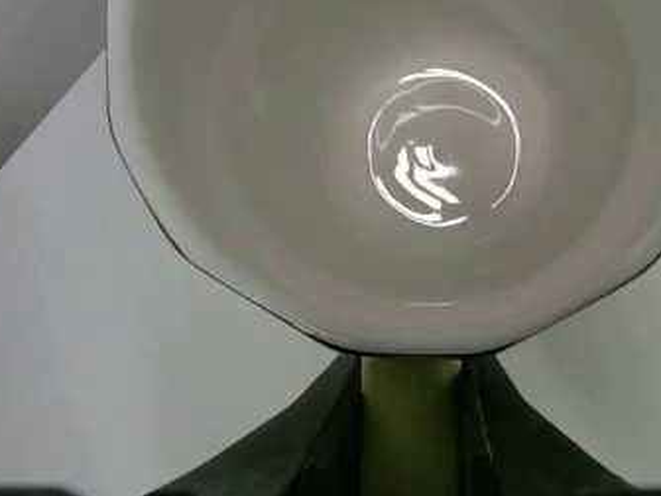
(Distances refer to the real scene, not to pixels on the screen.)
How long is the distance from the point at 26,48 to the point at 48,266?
9.4 cm

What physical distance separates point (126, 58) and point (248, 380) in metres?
0.159

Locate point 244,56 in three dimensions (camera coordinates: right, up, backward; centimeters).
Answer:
(-1.3, 2.9, -12.0)

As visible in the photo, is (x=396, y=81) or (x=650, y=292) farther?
(x=650, y=292)

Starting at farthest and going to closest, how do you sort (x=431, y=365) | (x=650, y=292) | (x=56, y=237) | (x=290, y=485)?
(x=56, y=237), (x=650, y=292), (x=431, y=365), (x=290, y=485)

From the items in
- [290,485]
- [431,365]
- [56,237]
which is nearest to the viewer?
[290,485]

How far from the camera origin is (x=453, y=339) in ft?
0.319

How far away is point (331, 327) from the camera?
99 millimetres

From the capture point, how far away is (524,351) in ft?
0.642

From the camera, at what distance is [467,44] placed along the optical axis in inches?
5.17

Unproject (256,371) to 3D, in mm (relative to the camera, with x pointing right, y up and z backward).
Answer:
(-22, -38, -249)

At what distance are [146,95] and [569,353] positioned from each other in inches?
4.95

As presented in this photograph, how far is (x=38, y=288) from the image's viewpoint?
0.324 meters

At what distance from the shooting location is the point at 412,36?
0.433 ft

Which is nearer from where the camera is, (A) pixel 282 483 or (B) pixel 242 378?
(A) pixel 282 483

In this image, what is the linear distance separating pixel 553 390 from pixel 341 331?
0.355ft

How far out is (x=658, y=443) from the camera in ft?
0.563

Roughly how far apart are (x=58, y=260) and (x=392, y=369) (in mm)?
236

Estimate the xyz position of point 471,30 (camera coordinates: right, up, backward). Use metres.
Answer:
(0.024, 0.037, -0.130)

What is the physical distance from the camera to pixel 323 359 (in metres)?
0.234

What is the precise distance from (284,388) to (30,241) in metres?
0.148

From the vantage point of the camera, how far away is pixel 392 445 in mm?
107

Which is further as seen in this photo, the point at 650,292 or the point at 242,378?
the point at 242,378
